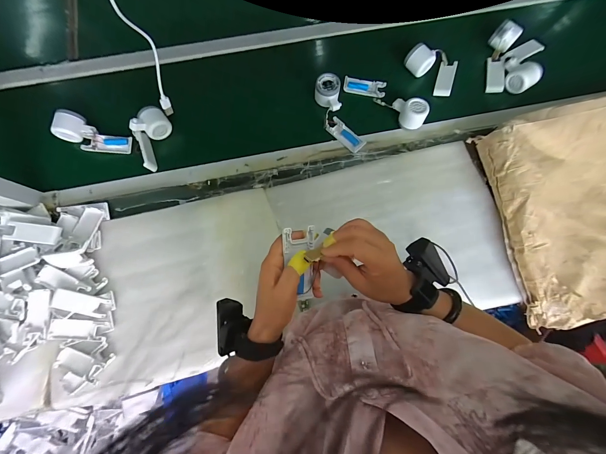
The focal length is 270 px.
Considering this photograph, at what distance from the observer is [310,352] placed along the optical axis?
289 mm

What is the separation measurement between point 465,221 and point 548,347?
1.096ft

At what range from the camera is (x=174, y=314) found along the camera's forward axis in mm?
576

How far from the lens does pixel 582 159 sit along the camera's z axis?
0.613 metres

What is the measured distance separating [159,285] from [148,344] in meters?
0.117

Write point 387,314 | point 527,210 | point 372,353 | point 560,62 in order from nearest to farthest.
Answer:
point 372,353
point 387,314
point 527,210
point 560,62

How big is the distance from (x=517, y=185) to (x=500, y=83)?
0.982ft

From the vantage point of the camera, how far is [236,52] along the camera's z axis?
2.308ft

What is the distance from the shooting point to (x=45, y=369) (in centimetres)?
53.0

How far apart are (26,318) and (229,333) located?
19.18 inches

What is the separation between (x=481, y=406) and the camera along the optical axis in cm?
21.7

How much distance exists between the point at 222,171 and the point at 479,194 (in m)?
0.584

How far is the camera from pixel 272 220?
0.608 metres

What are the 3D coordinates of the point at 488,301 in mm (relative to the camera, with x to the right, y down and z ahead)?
(402, 161, 592)

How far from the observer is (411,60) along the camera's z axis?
2.175 ft

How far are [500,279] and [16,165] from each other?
1253 millimetres

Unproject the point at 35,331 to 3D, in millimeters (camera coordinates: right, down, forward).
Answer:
(-526, 205, 533)

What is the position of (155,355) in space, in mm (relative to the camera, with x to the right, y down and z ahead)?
(-299, 260, 550)

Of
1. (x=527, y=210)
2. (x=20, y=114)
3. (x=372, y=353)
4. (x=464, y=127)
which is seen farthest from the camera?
(x=20, y=114)

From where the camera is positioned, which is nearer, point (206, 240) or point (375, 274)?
point (375, 274)

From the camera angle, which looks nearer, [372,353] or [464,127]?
[372,353]

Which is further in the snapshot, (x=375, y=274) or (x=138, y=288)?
(x=138, y=288)

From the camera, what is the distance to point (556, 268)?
22.68 inches
